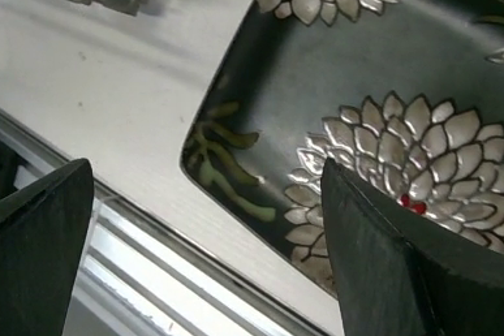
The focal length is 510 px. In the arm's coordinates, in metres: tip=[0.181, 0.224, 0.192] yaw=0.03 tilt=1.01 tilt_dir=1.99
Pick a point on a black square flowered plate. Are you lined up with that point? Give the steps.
Black square flowered plate: at (387, 55)
Where the gripper would land if it went straight down: (374, 147)
Error right in the picture ≈ 0.009 m
Error up in the picture ≈ 0.054 m
Picture right, in the arm's axes = (cos(yaw), sin(yaw)) = (cos(0.03), sin(0.03)) = (1.000, 0.030)
Picture up, in the arm's axes = (-sin(yaw), cos(yaw)) = (-0.030, 1.000)
Move = error right * picture right + error up * picture up = 0.009 * (1.000, 0.030) + 0.054 * (-0.030, 1.000) = (0.007, 0.054) m
Goal = tip + move = (0.181, 0.224) + (0.007, 0.054) = (0.188, 0.278) m
Length of the move = sqrt(0.007^2 + 0.054^2) = 0.054 m
Lined up (within 0.02 m)? 0.054 >= 0.02, so no
